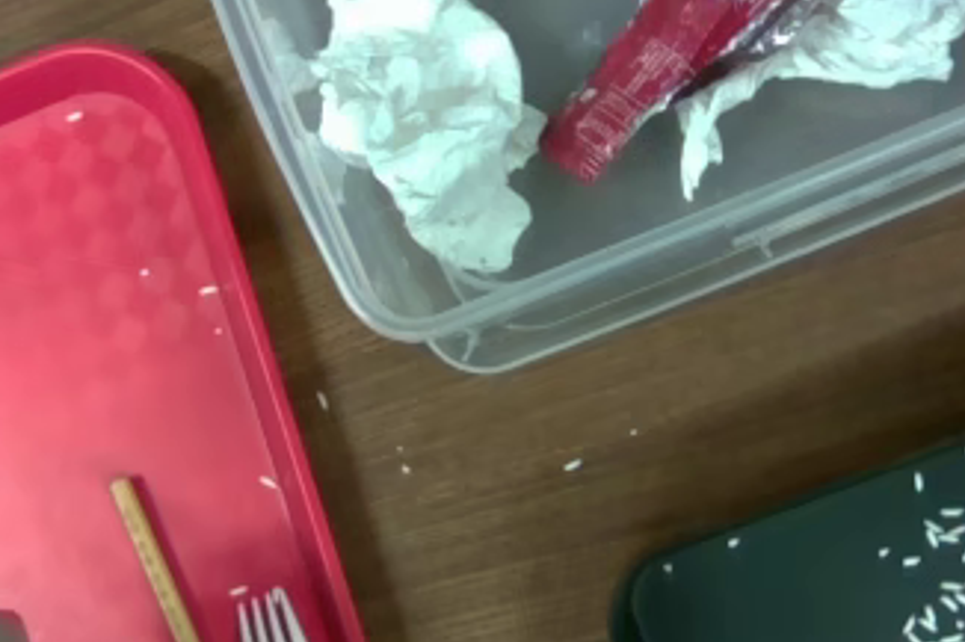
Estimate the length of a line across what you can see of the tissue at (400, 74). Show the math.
Physical size ≈ 6.4 cm
Edge pixels: (315, 76), (519, 73)
Size in pixels = √((519 − 315)² + (76 − 73)²) = 204 px
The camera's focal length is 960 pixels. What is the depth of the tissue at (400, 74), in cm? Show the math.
Depth = focal length × physical size / size in pixels = 960 × 6.4 / 204 = 30.1 cm
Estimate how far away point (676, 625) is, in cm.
31.8
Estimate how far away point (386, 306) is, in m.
0.32
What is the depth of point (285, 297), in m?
0.35
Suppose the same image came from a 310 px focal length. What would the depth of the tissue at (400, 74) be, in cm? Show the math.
Depth = focal length × physical size / size in pixels = 310 × 6.4 / 204 = 9.7 cm
